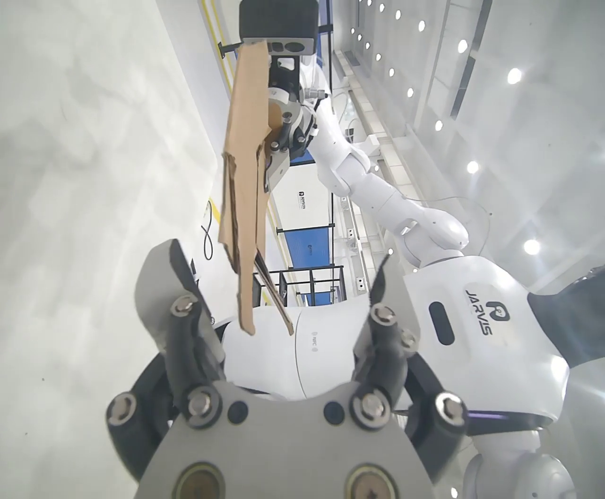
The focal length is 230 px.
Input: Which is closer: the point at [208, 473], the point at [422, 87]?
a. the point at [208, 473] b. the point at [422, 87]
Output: a
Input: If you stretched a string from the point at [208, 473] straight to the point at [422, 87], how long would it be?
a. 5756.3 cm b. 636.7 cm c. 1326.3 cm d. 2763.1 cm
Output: b
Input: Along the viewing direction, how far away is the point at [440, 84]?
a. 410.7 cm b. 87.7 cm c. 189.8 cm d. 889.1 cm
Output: a
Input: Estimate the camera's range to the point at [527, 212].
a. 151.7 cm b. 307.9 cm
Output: b
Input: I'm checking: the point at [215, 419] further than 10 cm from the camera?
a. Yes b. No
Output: b
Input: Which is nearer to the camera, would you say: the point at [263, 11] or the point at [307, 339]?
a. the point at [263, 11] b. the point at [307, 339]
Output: a
